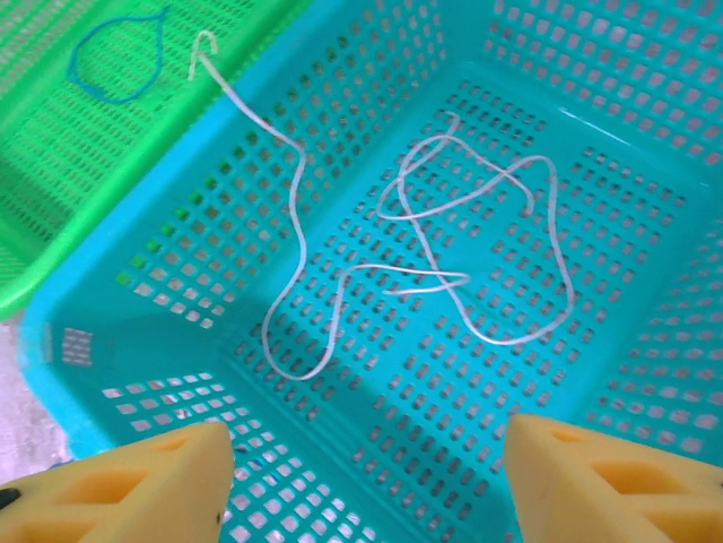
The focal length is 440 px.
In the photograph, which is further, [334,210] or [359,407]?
[334,210]

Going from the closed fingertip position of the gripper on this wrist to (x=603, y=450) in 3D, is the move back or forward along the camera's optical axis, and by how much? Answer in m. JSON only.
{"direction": "back", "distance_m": 0.020}

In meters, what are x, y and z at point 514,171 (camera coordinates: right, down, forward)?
(0.100, -0.067, 0.292)

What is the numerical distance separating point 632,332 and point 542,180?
107mm

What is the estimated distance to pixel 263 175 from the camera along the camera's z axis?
24.6 cm

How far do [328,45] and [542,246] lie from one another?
171 mm

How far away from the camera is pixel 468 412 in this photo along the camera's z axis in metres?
0.254

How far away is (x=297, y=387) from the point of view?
0.881ft

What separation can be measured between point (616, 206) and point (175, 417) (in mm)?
280

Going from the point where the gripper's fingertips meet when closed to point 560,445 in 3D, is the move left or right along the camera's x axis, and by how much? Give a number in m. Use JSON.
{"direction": "right", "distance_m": 0.033}

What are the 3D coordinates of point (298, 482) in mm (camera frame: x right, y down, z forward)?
(-33, 107, 224)

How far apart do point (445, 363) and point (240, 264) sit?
0.451 ft

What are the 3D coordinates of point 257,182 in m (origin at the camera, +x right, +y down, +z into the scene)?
(-0.059, -0.049, 0.244)

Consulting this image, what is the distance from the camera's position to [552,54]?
0.917ft

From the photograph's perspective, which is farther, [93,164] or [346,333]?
[93,164]

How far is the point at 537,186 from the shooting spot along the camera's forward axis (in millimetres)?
286

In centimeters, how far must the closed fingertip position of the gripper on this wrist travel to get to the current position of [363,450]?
17.4

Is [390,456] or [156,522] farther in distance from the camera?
[390,456]

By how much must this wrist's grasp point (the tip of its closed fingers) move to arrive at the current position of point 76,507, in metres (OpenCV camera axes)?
(-0.041, -0.003, -0.033)

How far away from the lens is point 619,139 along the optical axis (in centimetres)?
28.6

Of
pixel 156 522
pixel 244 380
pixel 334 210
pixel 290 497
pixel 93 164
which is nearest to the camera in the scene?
pixel 156 522

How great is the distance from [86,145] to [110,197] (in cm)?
17.4

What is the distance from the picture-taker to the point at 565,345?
25.6cm

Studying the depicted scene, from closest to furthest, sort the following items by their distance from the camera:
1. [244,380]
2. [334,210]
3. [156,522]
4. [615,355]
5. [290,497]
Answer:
[156,522], [290,497], [615,355], [244,380], [334,210]

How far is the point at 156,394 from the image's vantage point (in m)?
0.216

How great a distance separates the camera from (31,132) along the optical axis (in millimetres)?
358

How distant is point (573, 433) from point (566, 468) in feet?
0.045
